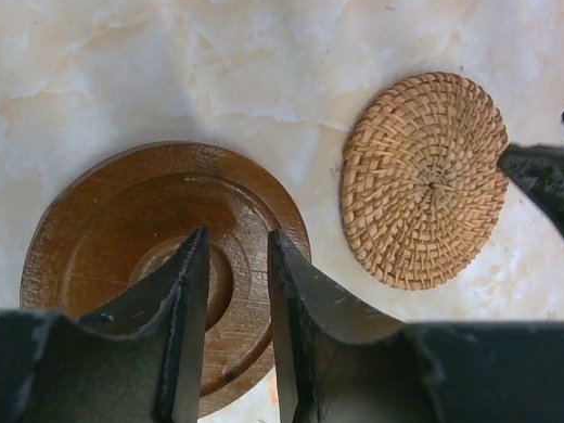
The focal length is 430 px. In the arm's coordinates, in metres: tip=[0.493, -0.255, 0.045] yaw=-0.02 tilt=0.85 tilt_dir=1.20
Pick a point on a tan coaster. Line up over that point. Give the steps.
Tan coaster: pixel (424, 186)
Where the gripper would land: (226, 233)
Offset right in the picture: about 0.102 m
Offset up in the picture: about 0.014 m
Picture right, in the arm's axes = (cos(yaw), sin(yaw)) = (cos(-0.02), sin(-0.02)) = (1.000, -0.020)
Picture up, in the arm's axes = (-sin(yaw), cos(yaw)) = (0.020, 1.000)
Move = offset right * picture right + offset up * picture up = 0.102 * (1.000, -0.020) + 0.014 * (0.020, 1.000) = (0.102, 0.012) m
Goal = tip + move = (0.493, -0.255) + (0.102, 0.012) = (0.595, -0.243) m
Length of the move = sqrt(0.102^2 + 0.012^2) = 0.103 m
Lined up before moving (within 0.02 m)? 0.103 >= 0.02, so no
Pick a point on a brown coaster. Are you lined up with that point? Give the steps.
Brown coaster: pixel (124, 217)
Where the gripper would land: (226, 233)
Offset right in the picture: about -0.038 m
Offset up in the picture: about 0.008 m
Picture right, in the arm's axes = (cos(yaw), sin(yaw)) = (cos(-0.02), sin(-0.02)) = (1.000, -0.020)
Picture up, in the arm's axes = (-sin(yaw), cos(yaw)) = (0.020, 1.000)
Move = offset right * picture right + offset up * picture up = -0.038 * (1.000, -0.020) + 0.008 * (0.020, 1.000) = (-0.038, 0.009) m
Goal = tip + move = (0.493, -0.255) + (-0.038, 0.009) = (0.455, -0.246) m
Length of the move = sqrt((-0.038)^2 + 0.009^2) = 0.039 m
Lined up (within 0.02 m)? 0.039 >= 0.02, so no
